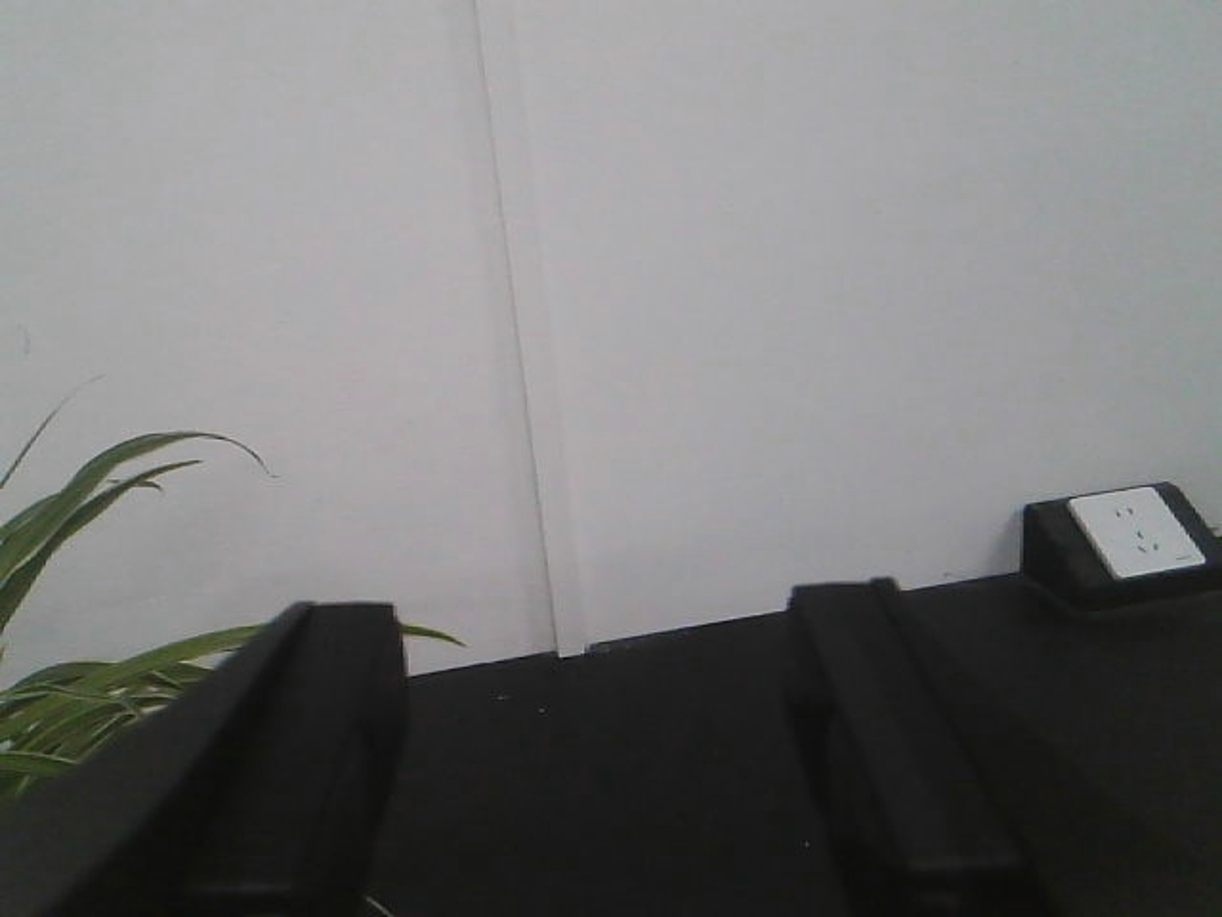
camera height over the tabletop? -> approx. 0.443 m
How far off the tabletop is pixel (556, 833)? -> approx. 0.000 m
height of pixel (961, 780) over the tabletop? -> approx. 0.387 m
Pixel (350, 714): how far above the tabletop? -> approx. 0.389 m
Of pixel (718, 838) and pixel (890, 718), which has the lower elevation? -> pixel (718, 838)
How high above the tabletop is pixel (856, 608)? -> approx. 0.388 m
